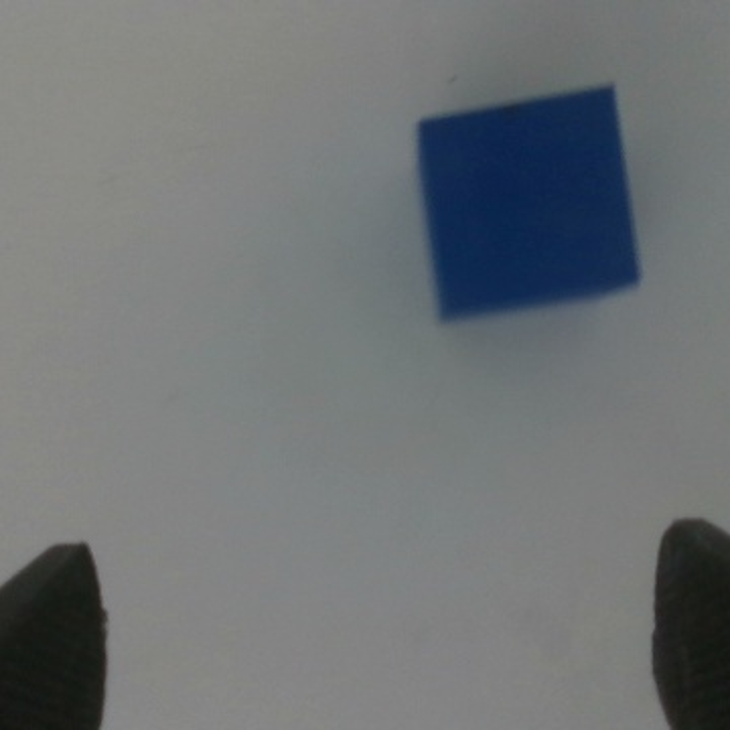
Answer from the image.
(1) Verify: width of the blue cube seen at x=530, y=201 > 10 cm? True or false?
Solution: False
